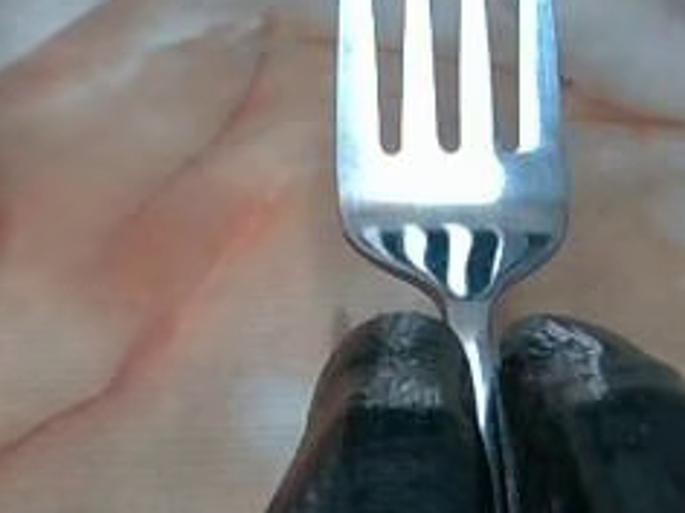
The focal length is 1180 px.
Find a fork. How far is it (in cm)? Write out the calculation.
Location: (465, 218)
Edges: (341, 195), (567, 195)
Size in pixels = 567 - 341 = 226 px
True size ~ 2.7 cm
Distance = focal length * true size / size in pixels = 1180 * 2.7 / 226 = 14.1 cm
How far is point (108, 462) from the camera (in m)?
0.126
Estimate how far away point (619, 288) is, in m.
0.137
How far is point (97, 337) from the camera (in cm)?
13.7
